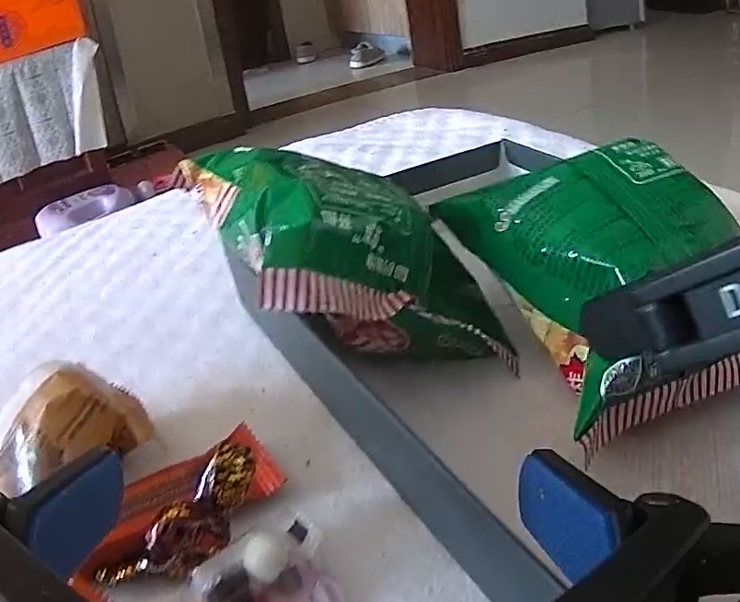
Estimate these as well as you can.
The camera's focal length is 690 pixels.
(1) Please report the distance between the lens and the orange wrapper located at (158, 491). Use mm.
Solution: 217 mm
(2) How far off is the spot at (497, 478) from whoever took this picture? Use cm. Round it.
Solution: 22 cm
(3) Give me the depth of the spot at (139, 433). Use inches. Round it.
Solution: 9 in
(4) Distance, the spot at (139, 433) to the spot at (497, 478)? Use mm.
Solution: 124 mm
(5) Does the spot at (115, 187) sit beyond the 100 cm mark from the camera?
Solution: yes
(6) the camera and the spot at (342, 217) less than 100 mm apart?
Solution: no
